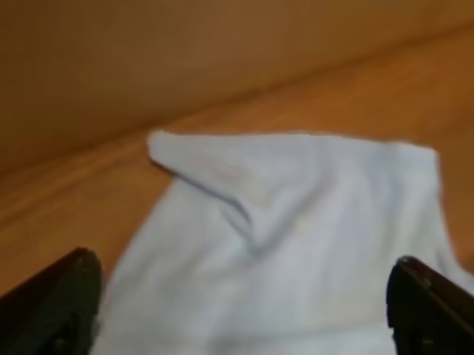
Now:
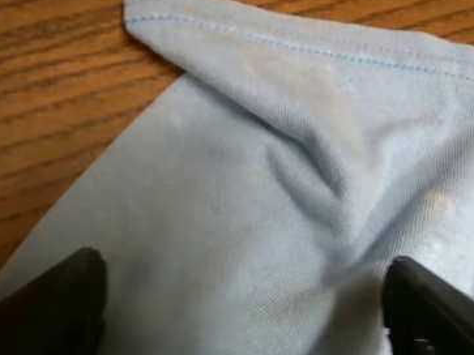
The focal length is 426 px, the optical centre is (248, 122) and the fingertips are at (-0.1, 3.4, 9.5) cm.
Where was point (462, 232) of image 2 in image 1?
[311, 232]
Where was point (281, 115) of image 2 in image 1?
[222, 191]
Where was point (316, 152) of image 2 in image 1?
[240, 206]
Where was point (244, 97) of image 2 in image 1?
[205, 184]
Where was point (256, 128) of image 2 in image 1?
[214, 197]
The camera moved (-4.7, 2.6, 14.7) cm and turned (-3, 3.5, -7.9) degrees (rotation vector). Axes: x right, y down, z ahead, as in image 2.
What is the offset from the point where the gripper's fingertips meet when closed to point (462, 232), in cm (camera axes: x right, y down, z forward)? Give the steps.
Match in image 1: (311, 232)
Lens distortion: small
Corrected for the turn = (311, 232) rotated by (3, -3.5, 7.9) degrees = (270, 214)
Parallax in x = 270 - 462 = -192 px
Pixels from centre = 270 - 248 = 22 px
Depth = (focal length * move right - pixels from centre * move ahead) / parallax = (426 * (-4.7) - 22 * 14.7) / (-192) = (-2002.2 - 323.4) / (-192) = -2325.6 / (-192) = 12.1 cm
Right of the camera = (x - centre x) * depth / focal length = (462 - 248) * 12.1 / 426 = 6.1 cm
Down from the camera = (y - centre y) * depth / focal length = (232 - 122) * 12.1 / 426 = 3.1 cm
Offset = (right, down, depth) - fingertips = (6.1, 3.1, 12.1) - (-0.1, 3.4, 9.5) = (6.2, -0.3, 2.6) cm
Between the fingers? no
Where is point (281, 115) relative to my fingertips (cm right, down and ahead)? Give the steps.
Match in image 1: (222, 191)
Lens distortion: small
Corrected for the turn = (222, 191) rotated by (3, -3.5, 7.9) degrees = (188, 163)
Parallax in x = 188 - 281 = -93 px
Pixels from centre = 188 - 248 = -60 px
Depth = (focal length * move right - pixels from centre * move ahead) / parallax = (426 * (-4.7) - (-60) * 14.7) / (-93) = (-2002.2 - (-882)) / (-93) = -1120.2 / (-93) = 12.0 cm
Right of the camera = (x - centre x) * depth / focal length = (281 - 248) * 12.0 / 426 = 0.9 cm
Down from the camera = (y - centre y) * depth / focal length = (115 - 122) * 12.0 / 426 = -0.2 cm
Offset = (right, down, depth) - fingertips = (0.9, -0.2, 12.0) - (-0.1, 3.4, 9.5) = (1.0, -3.6, 2.5) cm
Between the fingers? no
